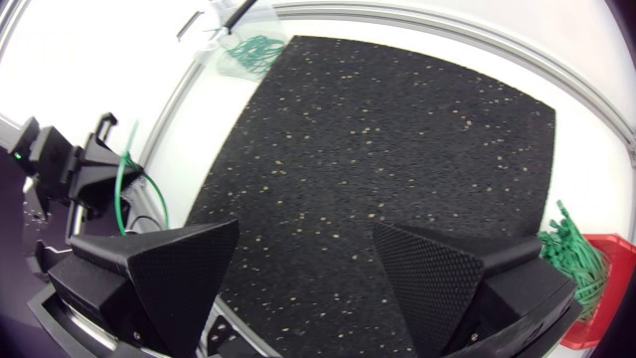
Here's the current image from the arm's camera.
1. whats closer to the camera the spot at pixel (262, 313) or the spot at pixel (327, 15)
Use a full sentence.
From the camera's viewpoint, the closer of the spot at pixel (262, 313) and the spot at pixel (327, 15) is the spot at pixel (262, 313).
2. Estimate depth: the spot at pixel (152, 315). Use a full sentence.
The spot at pixel (152, 315) appears at a camera distance of 3.9 cm.
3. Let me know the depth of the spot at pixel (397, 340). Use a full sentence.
Measured from the camera, the spot at pixel (397, 340) is 22.7 cm away.
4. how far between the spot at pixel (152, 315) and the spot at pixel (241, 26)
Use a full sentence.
The estimated distance from the spot at pixel (241, 26) to the spot at pixel (152, 315) is 50.9 cm.
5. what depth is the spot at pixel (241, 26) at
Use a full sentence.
The spot at pixel (241, 26) is at a depth of 40.2 cm.
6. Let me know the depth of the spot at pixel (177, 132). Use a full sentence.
The depth of the spot at pixel (177, 132) is 61.2 cm.
